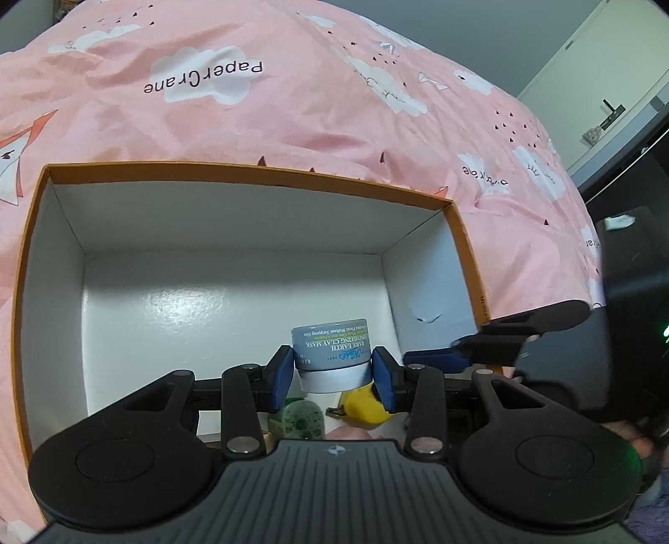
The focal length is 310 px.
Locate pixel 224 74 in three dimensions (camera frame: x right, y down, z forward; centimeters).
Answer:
(-15.0, -27.8, 33.7)

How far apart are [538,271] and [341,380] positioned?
29.0 cm

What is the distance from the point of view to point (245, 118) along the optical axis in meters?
0.348

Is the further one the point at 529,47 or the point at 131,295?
the point at 529,47

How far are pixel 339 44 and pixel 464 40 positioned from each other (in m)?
1.716

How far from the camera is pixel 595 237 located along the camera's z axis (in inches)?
28.18

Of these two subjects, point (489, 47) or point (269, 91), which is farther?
point (489, 47)

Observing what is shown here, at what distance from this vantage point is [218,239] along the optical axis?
236mm

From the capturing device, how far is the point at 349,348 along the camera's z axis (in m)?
0.141

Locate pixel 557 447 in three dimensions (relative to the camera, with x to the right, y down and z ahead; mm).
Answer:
(50, 37, 49)

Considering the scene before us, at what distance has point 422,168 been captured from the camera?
41.9 centimetres

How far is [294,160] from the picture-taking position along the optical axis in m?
0.306

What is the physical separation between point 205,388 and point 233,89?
39.6 centimetres

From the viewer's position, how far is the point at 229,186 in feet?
0.568

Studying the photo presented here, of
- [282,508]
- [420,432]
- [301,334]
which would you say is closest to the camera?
[282,508]

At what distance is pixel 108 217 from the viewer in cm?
16.3

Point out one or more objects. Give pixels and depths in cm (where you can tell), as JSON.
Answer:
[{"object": "pink bedspread", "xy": [292, 104], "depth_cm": 34.9}, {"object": "orange-rimmed white box", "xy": [234, 176], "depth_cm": 16.6}, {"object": "door", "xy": [606, 79]}, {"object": "grey clay mask jar", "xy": [330, 351], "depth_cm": 13.9}]

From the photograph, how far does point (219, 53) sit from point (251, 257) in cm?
31.4
